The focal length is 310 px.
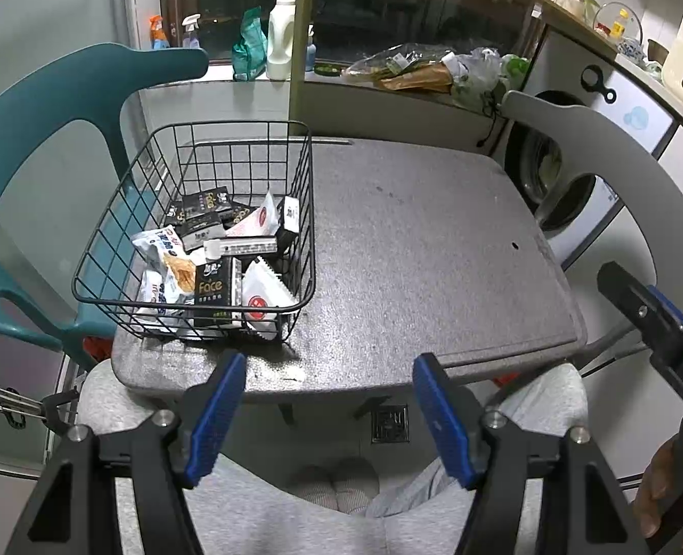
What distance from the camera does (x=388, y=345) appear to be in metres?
0.324

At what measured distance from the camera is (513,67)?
757 millimetres

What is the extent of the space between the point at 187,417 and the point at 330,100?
1.030 meters

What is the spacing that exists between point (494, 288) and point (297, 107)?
55.1 centimetres

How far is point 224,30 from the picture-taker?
2.550ft

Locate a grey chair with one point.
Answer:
(637, 172)

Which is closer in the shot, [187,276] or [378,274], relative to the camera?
[187,276]

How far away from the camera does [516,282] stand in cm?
39.7

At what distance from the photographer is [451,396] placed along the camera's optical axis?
89 mm

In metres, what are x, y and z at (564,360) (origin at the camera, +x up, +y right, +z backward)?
(-0.117, 0.312, -0.347)

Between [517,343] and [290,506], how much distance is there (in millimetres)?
315

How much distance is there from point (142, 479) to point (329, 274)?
31.5 cm

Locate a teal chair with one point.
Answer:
(25, 141)

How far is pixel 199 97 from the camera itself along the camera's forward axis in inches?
34.62

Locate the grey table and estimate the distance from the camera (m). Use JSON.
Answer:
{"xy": [423, 253], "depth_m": 0.397}

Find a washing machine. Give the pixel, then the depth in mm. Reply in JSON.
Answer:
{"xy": [555, 181], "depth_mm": 466}

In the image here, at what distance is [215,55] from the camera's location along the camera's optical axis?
0.841 meters

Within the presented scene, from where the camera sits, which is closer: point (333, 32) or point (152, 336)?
point (152, 336)

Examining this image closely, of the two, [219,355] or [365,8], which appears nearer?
[219,355]

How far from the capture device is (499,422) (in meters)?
0.075

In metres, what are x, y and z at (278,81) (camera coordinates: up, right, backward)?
(0.624, -0.196, -0.846)

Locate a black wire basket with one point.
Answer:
(303, 212)
